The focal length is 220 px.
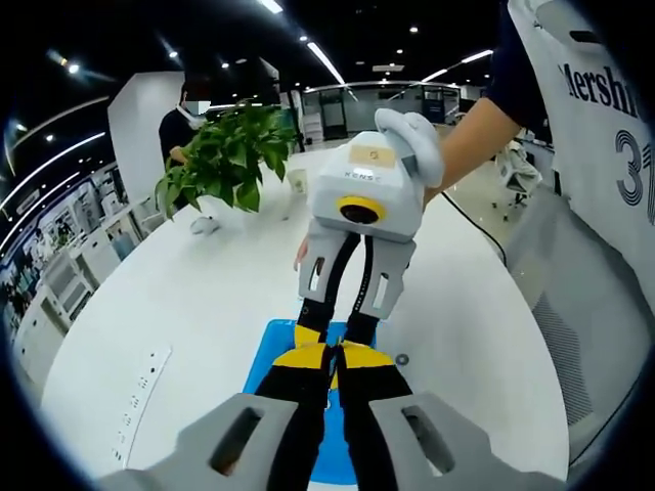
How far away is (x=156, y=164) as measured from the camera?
2119mm

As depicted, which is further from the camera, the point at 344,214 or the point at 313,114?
the point at 313,114

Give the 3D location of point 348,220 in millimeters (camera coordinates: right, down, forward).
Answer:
(11, -17, 135)

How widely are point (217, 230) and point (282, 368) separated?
2.070 feet

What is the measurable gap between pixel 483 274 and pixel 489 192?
3.057m

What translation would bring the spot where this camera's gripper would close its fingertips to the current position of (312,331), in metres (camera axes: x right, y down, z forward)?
(-0.018, 0.006, 0.039)

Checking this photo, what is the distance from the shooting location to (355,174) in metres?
0.106

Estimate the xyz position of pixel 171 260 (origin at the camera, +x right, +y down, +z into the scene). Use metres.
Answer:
(-0.462, 0.038, 0.498)

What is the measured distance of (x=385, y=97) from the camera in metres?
4.892

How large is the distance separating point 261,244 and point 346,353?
432mm

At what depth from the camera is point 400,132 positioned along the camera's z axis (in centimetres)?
11.6

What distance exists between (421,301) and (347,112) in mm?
6405

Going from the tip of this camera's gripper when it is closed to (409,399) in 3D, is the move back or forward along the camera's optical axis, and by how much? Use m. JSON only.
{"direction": "back", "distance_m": 0.062}

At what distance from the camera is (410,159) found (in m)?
0.115

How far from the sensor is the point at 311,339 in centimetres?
15.3

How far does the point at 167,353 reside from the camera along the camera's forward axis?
0.248 metres

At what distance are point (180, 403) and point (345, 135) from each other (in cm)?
656.9

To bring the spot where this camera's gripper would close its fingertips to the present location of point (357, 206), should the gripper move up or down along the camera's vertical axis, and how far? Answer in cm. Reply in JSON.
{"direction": "up", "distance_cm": 8.1}

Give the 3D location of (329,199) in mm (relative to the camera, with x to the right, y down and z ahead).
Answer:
(-1, -27, 120)

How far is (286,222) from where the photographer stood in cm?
57.3

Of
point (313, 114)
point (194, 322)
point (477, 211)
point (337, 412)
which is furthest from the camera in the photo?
point (313, 114)

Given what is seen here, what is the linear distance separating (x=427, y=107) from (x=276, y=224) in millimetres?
6200

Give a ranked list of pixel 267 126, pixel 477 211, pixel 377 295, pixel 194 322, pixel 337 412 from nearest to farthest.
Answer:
1. pixel 377 295
2. pixel 337 412
3. pixel 194 322
4. pixel 267 126
5. pixel 477 211

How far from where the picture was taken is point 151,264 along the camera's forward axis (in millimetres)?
500

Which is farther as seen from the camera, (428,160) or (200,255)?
(200,255)

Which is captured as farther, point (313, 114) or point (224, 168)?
point (313, 114)

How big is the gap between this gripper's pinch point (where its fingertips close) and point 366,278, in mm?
62
